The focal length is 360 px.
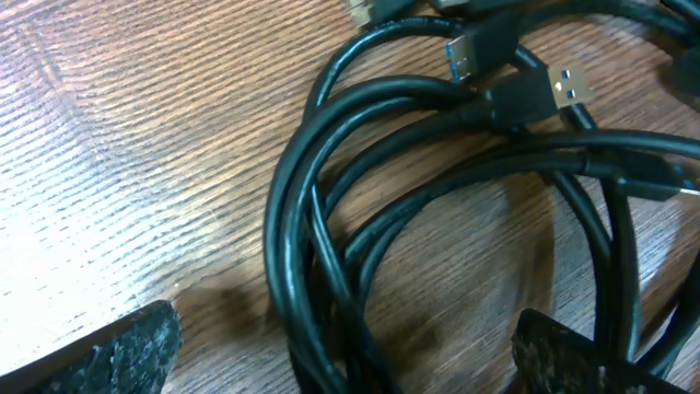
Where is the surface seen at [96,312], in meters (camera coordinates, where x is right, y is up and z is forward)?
(-0.069, -0.031, 0.096)

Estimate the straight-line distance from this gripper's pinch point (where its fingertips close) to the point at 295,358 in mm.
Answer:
19

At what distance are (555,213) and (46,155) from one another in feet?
0.524

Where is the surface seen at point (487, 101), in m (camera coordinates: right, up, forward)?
(0.042, 0.030, 0.109)

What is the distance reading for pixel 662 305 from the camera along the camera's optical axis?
13.3 cm

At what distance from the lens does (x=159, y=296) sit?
0.099 metres

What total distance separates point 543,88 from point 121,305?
136mm

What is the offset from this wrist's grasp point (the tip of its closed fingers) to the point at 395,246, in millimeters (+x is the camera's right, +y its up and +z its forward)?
(15, 18, 18)

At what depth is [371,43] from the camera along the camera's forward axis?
114mm

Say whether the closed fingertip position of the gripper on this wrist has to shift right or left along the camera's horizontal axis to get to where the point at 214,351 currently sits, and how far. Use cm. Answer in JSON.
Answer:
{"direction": "left", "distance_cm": 3.8}

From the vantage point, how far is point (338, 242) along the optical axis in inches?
4.33

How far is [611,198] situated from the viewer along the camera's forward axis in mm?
114

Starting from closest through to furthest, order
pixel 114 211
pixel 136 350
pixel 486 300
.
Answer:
pixel 136 350
pixel 114 211
pixel 486 300

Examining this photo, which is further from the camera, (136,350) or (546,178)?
(546,178)

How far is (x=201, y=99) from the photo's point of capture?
0.342ft

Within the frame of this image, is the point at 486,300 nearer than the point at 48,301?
No

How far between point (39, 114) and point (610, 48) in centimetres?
19.3

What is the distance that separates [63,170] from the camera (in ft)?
0.315

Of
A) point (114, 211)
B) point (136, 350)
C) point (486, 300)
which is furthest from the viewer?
point (486, 300)

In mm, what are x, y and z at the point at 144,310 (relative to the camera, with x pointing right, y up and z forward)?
(-49, -27, 84)

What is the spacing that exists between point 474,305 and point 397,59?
0.086 m

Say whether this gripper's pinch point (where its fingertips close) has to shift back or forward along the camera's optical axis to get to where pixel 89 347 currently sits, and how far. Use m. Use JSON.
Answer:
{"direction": "back", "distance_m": 0.030}

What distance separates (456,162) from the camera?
119 mm

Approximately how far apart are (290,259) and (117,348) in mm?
41

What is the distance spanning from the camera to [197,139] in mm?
104

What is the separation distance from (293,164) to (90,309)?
0.068 metres

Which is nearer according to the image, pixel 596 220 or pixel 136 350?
pixel 136 350
